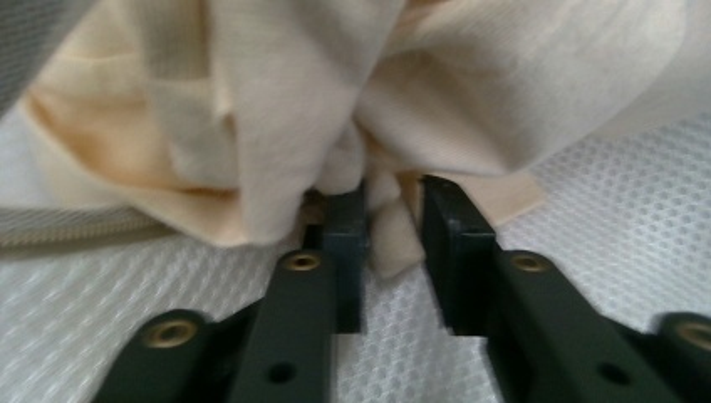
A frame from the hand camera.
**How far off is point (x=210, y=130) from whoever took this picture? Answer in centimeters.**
about 7.5 centimeters

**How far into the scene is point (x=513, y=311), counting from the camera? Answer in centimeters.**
about 6.5 centimeters

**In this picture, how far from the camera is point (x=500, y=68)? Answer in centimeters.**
about 7.5 centimeters

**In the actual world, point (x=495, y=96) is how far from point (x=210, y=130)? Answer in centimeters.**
about 6.1 centimeters

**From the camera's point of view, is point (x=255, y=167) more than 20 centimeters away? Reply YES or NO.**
NO

